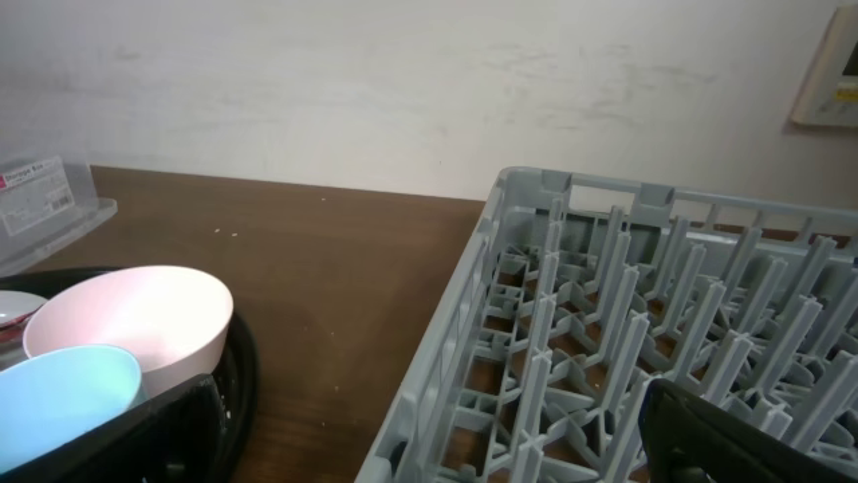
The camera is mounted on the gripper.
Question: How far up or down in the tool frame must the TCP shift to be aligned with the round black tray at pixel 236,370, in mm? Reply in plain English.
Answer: Go 136 millimeters down.

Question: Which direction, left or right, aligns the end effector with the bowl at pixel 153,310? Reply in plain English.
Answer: Confirmed: left.

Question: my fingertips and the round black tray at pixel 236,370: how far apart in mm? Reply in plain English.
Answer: I'd put it at 250 millimeters.

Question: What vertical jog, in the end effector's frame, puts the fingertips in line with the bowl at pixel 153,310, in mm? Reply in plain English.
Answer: Move the gripper 121 millimeters down.

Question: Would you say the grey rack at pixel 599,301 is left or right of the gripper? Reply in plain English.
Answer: Right!

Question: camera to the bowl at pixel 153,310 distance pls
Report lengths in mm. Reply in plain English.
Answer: That's 342 millimeters.

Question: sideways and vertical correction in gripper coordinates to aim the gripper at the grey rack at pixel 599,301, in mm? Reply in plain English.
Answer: It's 151 millimeters right and 135 millimeters down.

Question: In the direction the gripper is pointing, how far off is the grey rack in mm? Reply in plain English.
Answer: About 253 millimeters along the axis.

